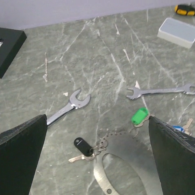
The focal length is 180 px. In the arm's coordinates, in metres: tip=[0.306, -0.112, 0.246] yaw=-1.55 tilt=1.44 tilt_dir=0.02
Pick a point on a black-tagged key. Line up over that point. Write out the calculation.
Black-tagged key: pixel (83, 146)
Spot straight below the gripper: (101, 169)
Offset right in the image ≈ -0.038 m
Offset up in the image ≈ 0.043 m
Image right, in the arm's axes = (cos(yaw), sin(yaw)) = (cos(-1.55), sin(-1.55)) = (0.021, -1.000)
Image up, in the arm's axes = (-sin(yaw), cos(yaw)) = (1.000, 0.021)
Move = offset right * image right + offset up * image up = -0.038 * (0.021, -1.000) + 0.043 * (1.000, 0.021) = (0.042, 0.039) m
Target = tip + move = (0.306, -0.112) + (0.042, 0.039) = (0.348, -0.073) m
Length of the move = sqrt(0.042^2 + 0.039^2) = 0.057 m
Lined up to begin with (within 0.02 m)? 0.057 >= 0.02, so no
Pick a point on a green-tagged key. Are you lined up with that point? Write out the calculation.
Green-tagged key: pixel (140, 116)
Spot straight below the gripper: (101, 169)
Offset right in the image ≈ 0.085 m
Offset up in the image ≈ 0.110 m
Image right, in the arm's axes = (cos(yaw), sin(yaw)) = (cos(-1.55), sin(-1.55)) = (0.021, -1.000)
Image up, in the arm's axes = (-sin(yaw), cos(yaw)) = (1.000, 0.021)
Move = offset right * image right + offset up * image up = 0.085 * (0.021, -1.000) + 0.110 * (1.000, 0.021) = (0.112, -0.083) m
Target = tip + move = (0.306, -0.112) + (0.112, -0.083) = (0.418, -0.195) m
Length of the move = sqrt(0.112^2 + (-0.083)^2) = 0.139 m
Lined up (within 0.02 m)? 0.139 >= 0.02, so no
